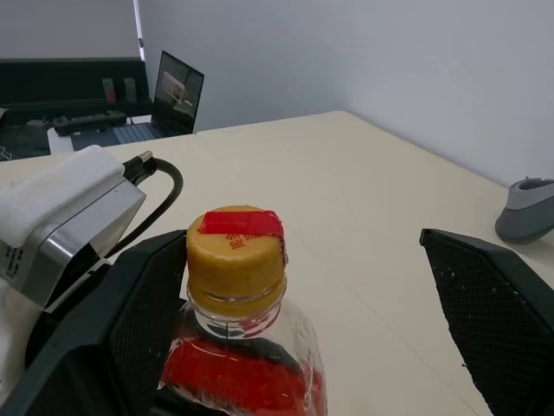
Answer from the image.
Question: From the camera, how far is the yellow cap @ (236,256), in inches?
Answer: I'd estimate 3.3in.

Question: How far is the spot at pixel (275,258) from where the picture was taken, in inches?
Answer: Estimated at 3.5in.

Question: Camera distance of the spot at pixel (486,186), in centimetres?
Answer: 56.9cm, roughly.

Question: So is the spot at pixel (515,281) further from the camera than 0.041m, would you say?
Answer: Yes.

